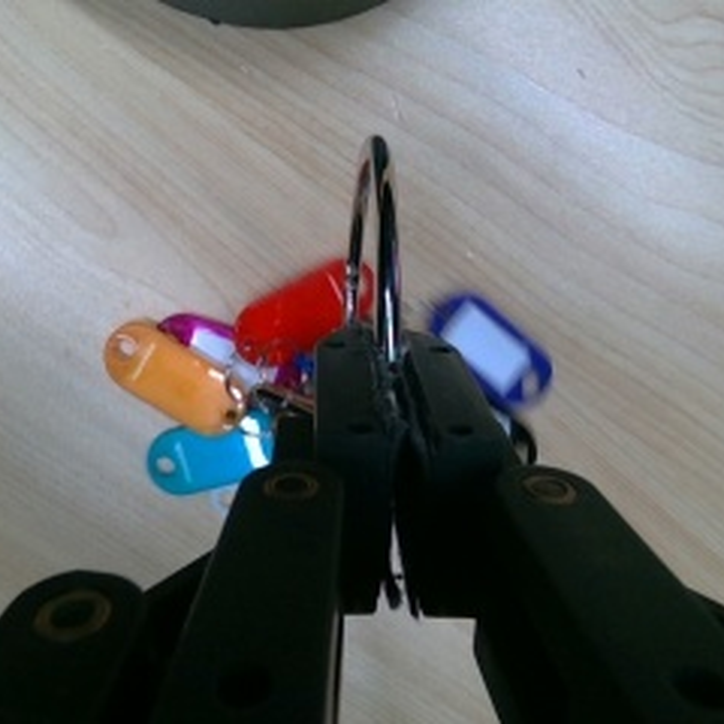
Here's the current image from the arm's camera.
Let me know the length of the orange tag. Report lengths in centimetres. Format: JSON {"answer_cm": 4.7}
What's the actual width across the orange tag? Report lengths in centimetres. Format: JSON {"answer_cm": 2.0}
Please report the distance between the lens and the orange tag. Report lengths in centimetres. Format: JSON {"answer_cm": 20.2}
